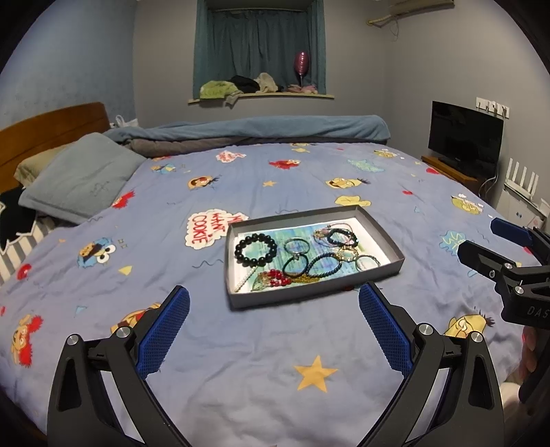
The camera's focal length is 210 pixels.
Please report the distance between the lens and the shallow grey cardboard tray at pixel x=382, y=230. 38.1 cm.
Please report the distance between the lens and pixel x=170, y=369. 19.7 cm.
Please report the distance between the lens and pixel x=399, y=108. 172.9 cm.
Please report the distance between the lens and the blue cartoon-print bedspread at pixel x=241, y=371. 20.8 cm.
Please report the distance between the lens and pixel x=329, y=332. 25.1 cm.
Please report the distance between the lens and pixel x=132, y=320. 24.5 cm.
